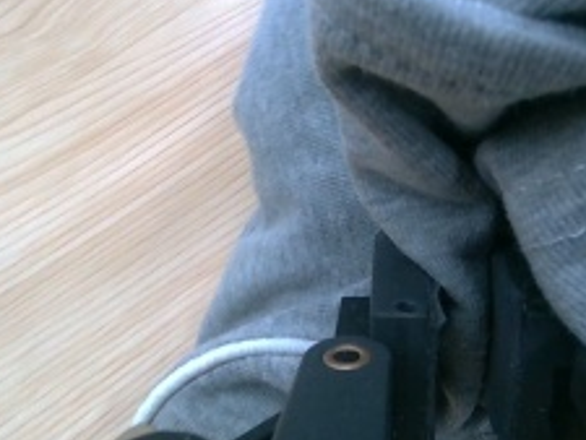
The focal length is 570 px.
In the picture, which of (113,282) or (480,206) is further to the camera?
(113,282)

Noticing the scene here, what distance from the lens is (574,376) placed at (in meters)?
0.068

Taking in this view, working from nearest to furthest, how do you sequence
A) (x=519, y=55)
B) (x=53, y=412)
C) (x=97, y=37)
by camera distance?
(x=519, y=55) → (x=53, y=412) → (x=97, y=37)

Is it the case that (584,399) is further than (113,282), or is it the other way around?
(113,282)

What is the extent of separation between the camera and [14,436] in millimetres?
129

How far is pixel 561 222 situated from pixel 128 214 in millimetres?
111

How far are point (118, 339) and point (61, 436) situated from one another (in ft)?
0.072

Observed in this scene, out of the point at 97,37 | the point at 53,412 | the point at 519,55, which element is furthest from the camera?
the point at 97,37

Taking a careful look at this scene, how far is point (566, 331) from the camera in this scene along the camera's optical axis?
0.236ft

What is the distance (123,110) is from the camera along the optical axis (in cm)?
16.8

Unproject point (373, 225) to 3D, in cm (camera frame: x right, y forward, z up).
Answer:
(1.5, 10.2, -0.1)

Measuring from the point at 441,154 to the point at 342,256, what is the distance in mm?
34

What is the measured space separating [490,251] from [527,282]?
1.0cm

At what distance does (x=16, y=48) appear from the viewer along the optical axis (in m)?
0.190

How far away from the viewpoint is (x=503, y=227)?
8.4cm

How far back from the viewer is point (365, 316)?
8.7 centimetres

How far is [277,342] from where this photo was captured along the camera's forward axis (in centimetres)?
9.7

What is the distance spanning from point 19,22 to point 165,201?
0.091 meters

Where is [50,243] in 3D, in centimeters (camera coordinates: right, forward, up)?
(-5.9, 15.1, -0.6)

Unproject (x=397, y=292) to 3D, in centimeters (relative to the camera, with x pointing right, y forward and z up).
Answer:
(1.5, 8.1, -1.1)

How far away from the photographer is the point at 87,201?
0.155m

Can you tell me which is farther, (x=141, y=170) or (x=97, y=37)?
(x=97, y=37)

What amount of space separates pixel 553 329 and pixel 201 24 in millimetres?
143
